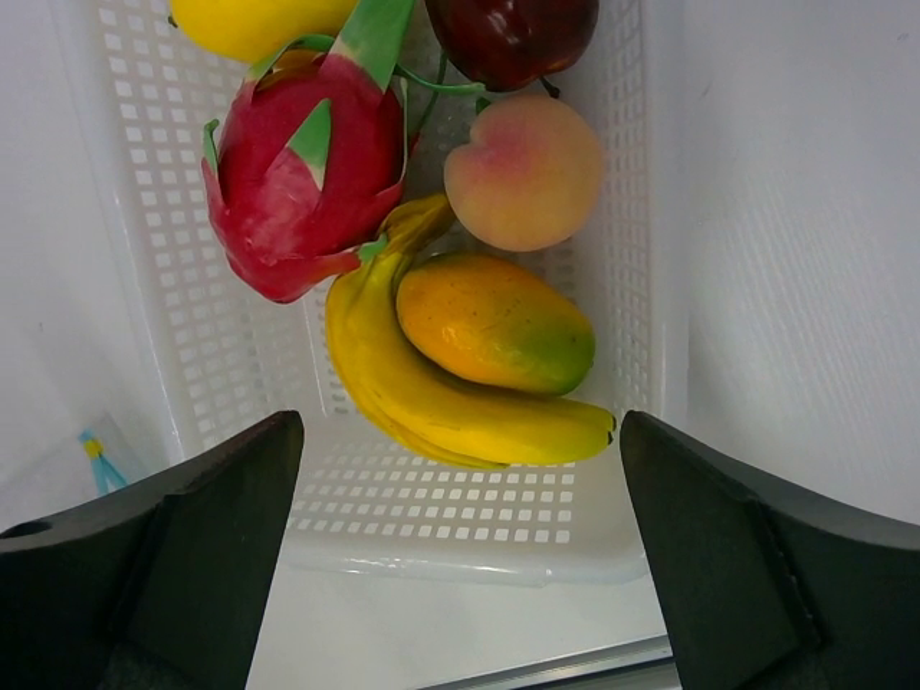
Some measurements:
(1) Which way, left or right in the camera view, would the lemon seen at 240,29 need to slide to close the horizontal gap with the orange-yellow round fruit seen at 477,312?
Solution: right
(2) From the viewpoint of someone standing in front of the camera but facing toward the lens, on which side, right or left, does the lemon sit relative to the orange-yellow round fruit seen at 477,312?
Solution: right
